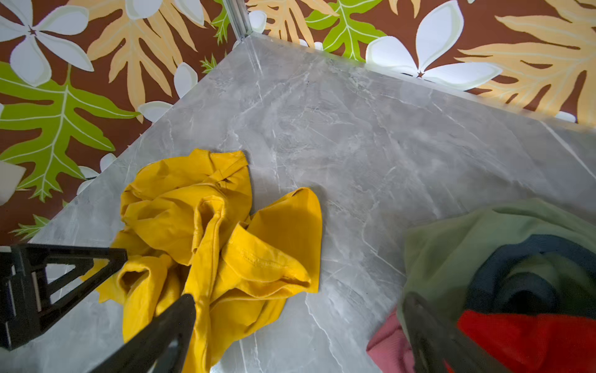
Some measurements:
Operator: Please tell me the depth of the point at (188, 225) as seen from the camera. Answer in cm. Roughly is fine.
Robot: 27
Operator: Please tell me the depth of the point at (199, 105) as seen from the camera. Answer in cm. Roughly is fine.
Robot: 46
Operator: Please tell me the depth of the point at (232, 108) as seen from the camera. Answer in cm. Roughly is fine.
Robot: 44
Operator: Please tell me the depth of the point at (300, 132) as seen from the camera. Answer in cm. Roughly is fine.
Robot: 38
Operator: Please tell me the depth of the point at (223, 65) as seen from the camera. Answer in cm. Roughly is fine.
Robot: 51
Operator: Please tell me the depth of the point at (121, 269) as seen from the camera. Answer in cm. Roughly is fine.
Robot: 22
